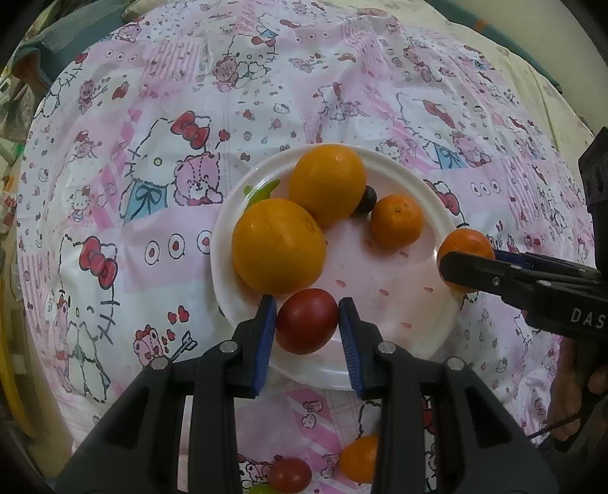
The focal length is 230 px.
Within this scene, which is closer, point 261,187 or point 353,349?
point 353,349

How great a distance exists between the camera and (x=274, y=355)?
0.427 ft

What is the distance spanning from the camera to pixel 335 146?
158 millimetres

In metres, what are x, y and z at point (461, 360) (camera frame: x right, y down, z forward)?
(0.055, 0.042, 0.062)

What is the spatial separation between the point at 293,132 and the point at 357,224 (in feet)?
0.341

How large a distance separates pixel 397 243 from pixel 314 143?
118 millimetres

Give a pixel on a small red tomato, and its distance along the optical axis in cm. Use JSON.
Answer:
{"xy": [307, 323], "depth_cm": 11.1}

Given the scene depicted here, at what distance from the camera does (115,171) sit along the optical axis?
6.50 inches

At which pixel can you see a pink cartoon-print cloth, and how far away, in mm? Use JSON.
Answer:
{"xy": [159, 243], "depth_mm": 153}

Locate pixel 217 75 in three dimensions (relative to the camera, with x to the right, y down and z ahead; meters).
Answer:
(-0.123, -0.236, 0.247)

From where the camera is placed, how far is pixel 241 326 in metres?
0.094

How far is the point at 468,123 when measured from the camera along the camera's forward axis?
25.5cm

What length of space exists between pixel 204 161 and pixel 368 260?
0.165 m

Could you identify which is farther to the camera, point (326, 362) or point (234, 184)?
point (234, 184)

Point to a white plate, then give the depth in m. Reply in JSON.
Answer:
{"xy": [380, 156], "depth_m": 0.201}

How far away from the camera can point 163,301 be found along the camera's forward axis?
0.461ft

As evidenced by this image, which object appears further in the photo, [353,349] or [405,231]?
[405,231]

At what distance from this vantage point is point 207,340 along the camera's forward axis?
14.1cm

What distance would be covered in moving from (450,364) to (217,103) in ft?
0.960

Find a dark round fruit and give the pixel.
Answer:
[367, 197]

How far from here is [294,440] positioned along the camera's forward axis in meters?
0.127

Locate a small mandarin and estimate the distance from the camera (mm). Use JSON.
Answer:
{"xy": [396, 219], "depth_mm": 170}
